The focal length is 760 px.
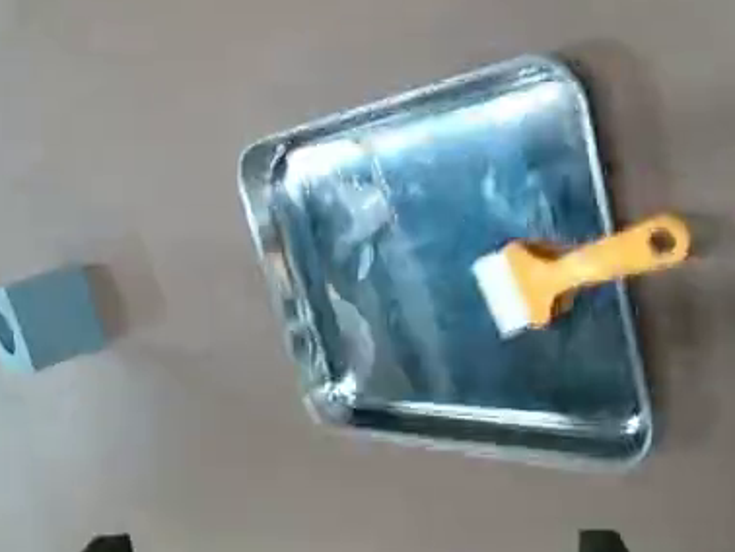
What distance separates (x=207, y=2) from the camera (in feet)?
1.703

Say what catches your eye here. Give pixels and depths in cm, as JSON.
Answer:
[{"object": "metal tray", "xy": [362, 366], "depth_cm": 51.7}, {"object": "orange-handled brush", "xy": [578, 269], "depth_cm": 34.8}]

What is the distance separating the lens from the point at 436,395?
475mm

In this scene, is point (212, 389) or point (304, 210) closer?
point (304, 210)

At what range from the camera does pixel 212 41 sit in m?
0.527

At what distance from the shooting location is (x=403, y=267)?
18.08 inches

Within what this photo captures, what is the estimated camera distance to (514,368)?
0.421 m

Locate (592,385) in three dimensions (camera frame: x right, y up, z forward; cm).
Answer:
(11.6, -5.7, 38.5)

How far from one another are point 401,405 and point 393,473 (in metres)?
0.061

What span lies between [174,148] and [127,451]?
1.383ft

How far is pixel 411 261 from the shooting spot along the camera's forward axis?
0.453 meters

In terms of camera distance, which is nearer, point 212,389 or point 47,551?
point 212,389

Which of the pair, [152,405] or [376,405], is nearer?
[376,405]

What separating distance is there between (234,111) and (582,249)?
0.289 m

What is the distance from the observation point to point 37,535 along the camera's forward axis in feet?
4.104

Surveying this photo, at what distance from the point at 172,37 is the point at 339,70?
178mm

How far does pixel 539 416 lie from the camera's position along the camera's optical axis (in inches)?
16.46

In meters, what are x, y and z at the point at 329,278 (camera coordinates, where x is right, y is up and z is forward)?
(-0.025, -0.002, 0.513)
